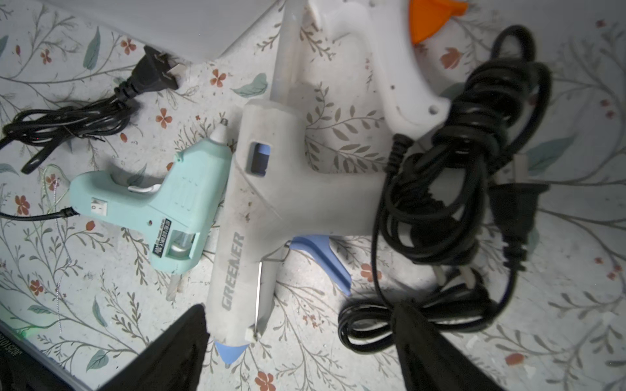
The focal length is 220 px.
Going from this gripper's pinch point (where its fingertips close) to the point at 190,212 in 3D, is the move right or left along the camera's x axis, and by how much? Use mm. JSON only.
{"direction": "left", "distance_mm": 79}

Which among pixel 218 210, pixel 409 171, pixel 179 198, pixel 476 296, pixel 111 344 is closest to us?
pixel 409 171

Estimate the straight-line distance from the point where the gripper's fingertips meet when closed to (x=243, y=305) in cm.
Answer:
5.1

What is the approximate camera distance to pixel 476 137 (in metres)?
0.099

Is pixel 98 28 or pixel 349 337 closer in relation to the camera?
pixel 349 337

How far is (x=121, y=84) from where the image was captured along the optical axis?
6.48 inches

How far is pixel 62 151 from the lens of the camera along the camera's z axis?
20.0 centimetres

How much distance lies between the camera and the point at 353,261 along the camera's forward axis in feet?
0.516

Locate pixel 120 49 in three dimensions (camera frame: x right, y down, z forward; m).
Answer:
(-0.150, -0.109, 0.179)

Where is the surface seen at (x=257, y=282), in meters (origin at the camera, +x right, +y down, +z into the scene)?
(-0.027, 0.050, 0.130)

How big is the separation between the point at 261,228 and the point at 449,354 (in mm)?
94

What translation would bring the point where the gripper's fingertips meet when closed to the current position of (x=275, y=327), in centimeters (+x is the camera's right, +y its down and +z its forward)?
(-2.3, 5.0, 7.9)

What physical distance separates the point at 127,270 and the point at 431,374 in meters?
0.237

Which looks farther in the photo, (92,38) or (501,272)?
(92,38)

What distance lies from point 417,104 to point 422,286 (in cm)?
11.1

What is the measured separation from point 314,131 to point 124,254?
197mm

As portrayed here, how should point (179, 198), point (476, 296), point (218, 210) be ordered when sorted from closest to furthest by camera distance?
point (476, 296) → point (179, 198) → point (218, 210)

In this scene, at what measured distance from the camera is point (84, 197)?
168 mm

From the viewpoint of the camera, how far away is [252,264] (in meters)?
0.128

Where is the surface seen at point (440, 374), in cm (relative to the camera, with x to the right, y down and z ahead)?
(4.1, 5.1, 6.5)

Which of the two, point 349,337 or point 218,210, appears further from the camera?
point 218,210

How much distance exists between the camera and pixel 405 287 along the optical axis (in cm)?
15.2

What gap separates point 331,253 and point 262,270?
43 millimetres

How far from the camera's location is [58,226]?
20.8 centimetres

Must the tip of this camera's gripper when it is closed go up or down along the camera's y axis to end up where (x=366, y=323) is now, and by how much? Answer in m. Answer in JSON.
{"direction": "down", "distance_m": 0.034}

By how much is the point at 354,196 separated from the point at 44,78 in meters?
0.289

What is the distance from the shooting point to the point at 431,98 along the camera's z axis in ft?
0.353
